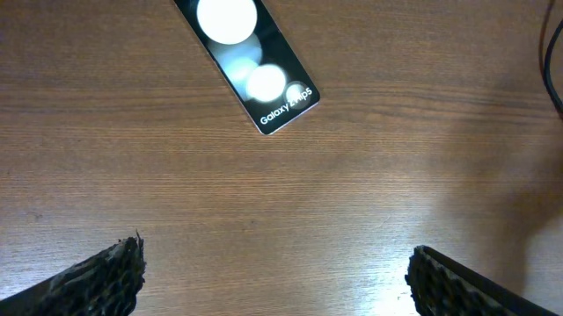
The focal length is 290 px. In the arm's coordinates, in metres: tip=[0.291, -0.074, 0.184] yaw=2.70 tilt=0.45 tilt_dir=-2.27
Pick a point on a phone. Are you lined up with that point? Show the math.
Phone: pixel (246, 61)
Spot straight below the gripper: (256, 187)
Offset right in the picture ≈ -0.011 m
Offset up in the picture ≈ 0.124 m
Picture right, in the arm's axes = (cos(yaw), sin(yaw)) = (cos(2.70), sin(2.70)) = (-0.904, 0.427)
Picture up, in the arm's axes = (-sin(yaw), cos(yaw)) = (-0.427, -0.904)
Move = offset right × picture right + offset up × picture up = -0.011 × (-0.904, 0.427) + 0.124 × (-0.427, -0.904) = (-0.043, -0.117) m
Target = tip + move = (0.291, -0.074) + (-0.043, -0.117) = (0.248, -0.191) m
Length of the move = √((-0.043)² + (-0.117)²) = 0.125 m
Lined up (within 0.02 m)? 0.125 ≥ 0.02, so no
